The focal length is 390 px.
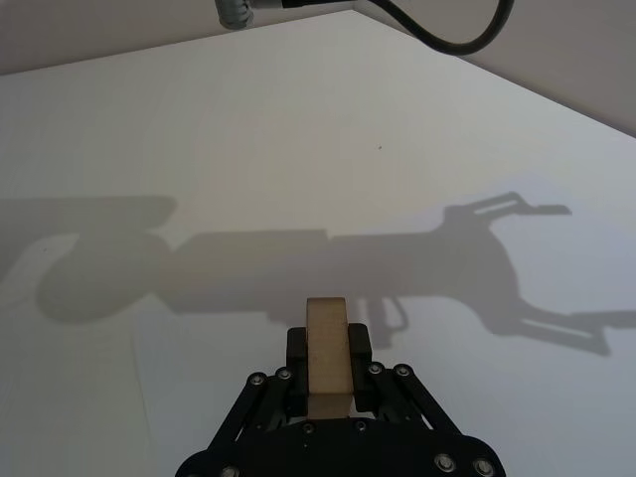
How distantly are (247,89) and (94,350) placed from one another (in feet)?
1.009

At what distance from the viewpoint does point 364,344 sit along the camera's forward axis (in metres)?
0.156

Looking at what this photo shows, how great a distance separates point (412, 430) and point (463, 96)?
0.368 meters

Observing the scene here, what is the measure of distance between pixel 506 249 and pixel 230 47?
17.10 inches

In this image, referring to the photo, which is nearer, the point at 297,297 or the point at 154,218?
the point at 297,297

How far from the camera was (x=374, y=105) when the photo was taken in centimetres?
38.4

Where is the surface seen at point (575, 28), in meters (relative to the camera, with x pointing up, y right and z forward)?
(0.189, 0.233, 0.348)

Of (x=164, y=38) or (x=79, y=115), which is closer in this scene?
(x=79, y=115)

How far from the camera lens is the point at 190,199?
0.948ft

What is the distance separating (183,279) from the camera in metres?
0.236

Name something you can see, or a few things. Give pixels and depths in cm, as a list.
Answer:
- stamp (326, 320): 16.6 cm

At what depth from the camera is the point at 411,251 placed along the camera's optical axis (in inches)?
9.79

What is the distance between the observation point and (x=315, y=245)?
253mm

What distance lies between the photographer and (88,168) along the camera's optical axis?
0.319 metres

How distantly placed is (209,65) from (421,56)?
0.256 metres

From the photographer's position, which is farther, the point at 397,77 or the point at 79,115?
the point at 397,77

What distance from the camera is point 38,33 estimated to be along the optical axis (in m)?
0.449

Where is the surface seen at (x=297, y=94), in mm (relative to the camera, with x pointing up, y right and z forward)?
(150, -19, 406)
